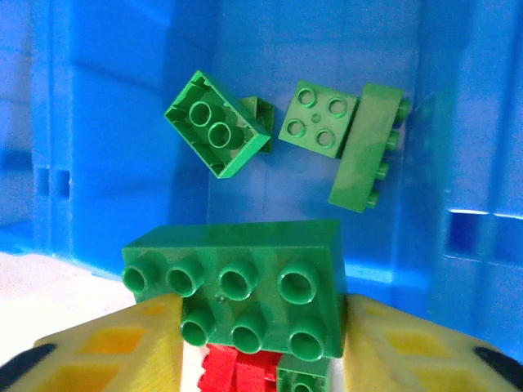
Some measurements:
When the green brick located at (258, 285) is spotted before the green lego located at (382, 108) during a straight side-to-side glance across the photo, toward which side, right or left, is the glance moving? right
After a horizontal flip of the image, would the green lego located at (382, 108) sit on the left side of the green brick located at (258, 285)? yes
In a depth map coloured red for near and blue for far, would the green lego located at (382, 108) be redder than the green brick located at (258, 285)? no
